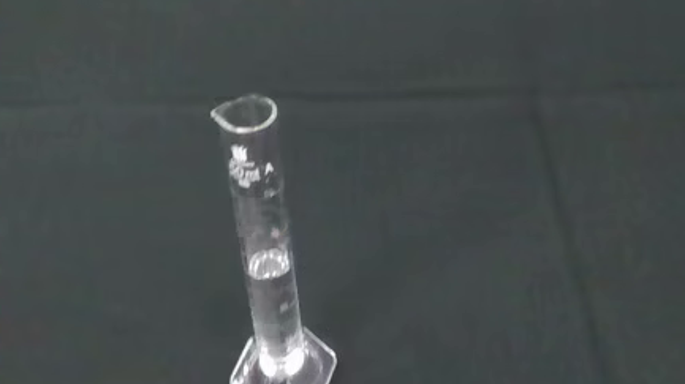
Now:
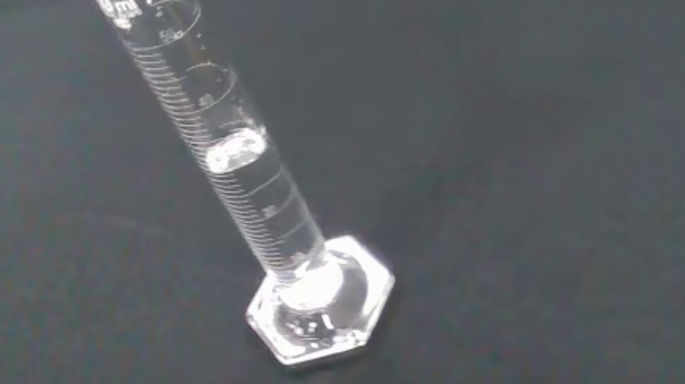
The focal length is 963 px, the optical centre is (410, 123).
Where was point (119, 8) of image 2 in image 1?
[247, 175]
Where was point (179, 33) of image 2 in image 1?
[273, 192]
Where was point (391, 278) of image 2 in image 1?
[335, 360]
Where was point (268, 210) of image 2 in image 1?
[282, 306]
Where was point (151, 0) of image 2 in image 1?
[267, 172]
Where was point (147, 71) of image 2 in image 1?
[242, 212]
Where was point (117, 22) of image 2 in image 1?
[241, 183]
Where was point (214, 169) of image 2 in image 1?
[258, 277]
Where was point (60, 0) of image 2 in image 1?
[23, 105]
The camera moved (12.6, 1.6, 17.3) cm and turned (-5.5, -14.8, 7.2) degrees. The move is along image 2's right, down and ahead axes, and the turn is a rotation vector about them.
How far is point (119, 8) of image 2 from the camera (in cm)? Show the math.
Match in image 1: (247, 175)
Lens distortion: small
Without the rotation = (247, 175) rotated by (5.5, 14.8, -7.2) degrees = (499, 86)
Disparity in x = 499 - 119 = 380 px
Pixels from centre = 499 - 410 = 89 px
Depth = (focal length · move right - pixels from centre · move ahead) / disparity = (963 · 12.6 - 89 · 17.3) / 380 = (12133.8 - 1539.7) / 380 = 10594.1 / 380 = 27.9 cm
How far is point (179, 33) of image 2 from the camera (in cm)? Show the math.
Match in image 1: (273, 192)
Lens distortion: small
Without the rotation = (273, 192) rotated by (5.5, 14.8, -7.2) degrees = (527, 100)
Disparity in x = 527 - 179 = 348 px
Pixels from centre = 527 - 410 = 117 px
Depth = (focal length · move right - pixels from centre · move ahead) / disparity = (963 · 12.6 - 117 · 17.3) / 348 = (12133.8 - 2024.1) / 348 = 10109.7 / 348 = 29.1 cm
